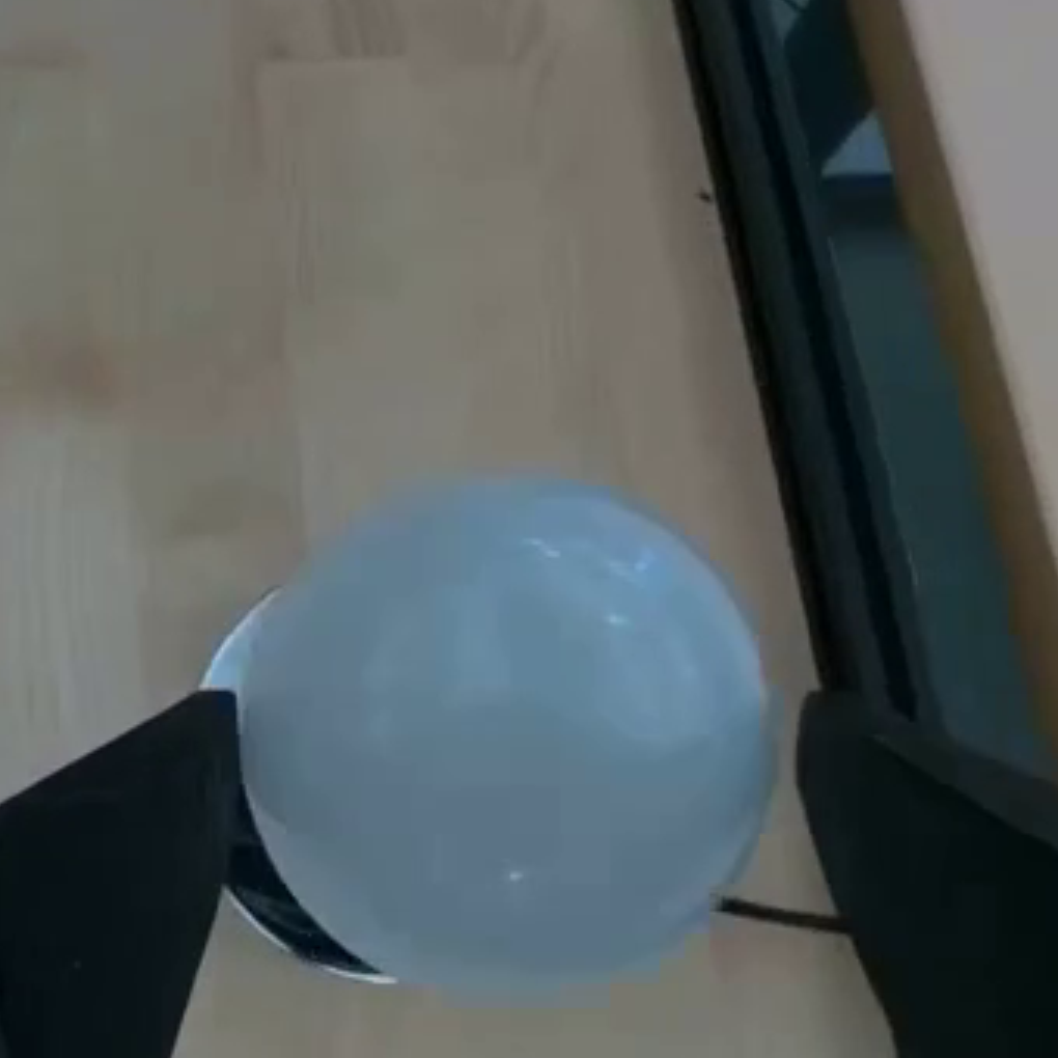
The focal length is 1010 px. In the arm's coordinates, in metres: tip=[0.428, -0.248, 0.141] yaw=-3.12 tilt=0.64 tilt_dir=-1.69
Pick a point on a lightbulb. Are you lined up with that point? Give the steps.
Lightbulb: at (505, 676)
Where the gripper would land, going straight down: (516, 720)
Error right in the picture ≈ -0.002 m
Error up in the picture ≈ 0.004 m
Picture right, in the arm's axes = (cos(yaw), sin(yaw)) = (cos(-3.12), sin(-3.12)) = (-1.000, -0.022)
Picture up, in the arm's axes = (-sin(yaw), cos(yaw)) = (0.022, -1.000)
Move = error right × picture right + error up × picture up = -0.002 × (-1.000, -0.022) + 0.004 × (0.022, -1.000) = (0.002, -0.004) m
New position = tip + move = (0.428, -0.248) + (0.002, -0.004) = (0.430, -0.252) m
Length of the move = √(0.002² + (-0.004)²) = 0.004 m
Lined up (within 0.02 m)? 0.004 < 0.02, so yes
